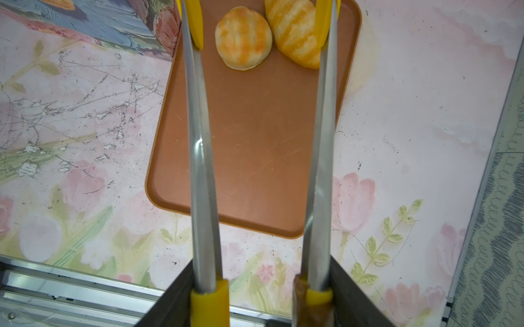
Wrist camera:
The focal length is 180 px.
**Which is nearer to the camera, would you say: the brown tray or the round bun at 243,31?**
the round bun

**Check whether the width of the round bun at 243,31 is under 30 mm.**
no

